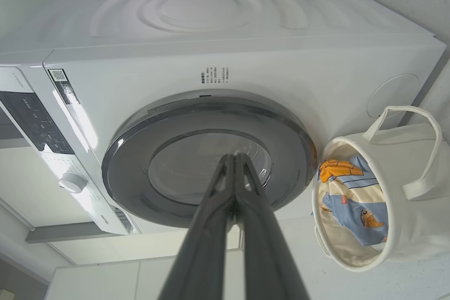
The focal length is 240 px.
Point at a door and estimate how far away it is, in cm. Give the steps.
Position in the image: (131, 155)
Endpoints: (103, 179), (310, 138)
Apparent span = √((310 - 103)² + (179 - 138)²) = 211 px
True span ≈ 44.4 cm
Depth = focal length · true span / apparent span = 240 · 44.4 / 211 = 50.5 cm
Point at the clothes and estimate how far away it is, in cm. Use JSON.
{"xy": [353, 203], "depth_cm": 46.3}
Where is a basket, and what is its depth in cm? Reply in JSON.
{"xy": [439, 203], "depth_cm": 36.2}
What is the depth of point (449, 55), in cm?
45.4
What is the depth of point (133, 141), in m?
0.440
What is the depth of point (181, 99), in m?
0.414
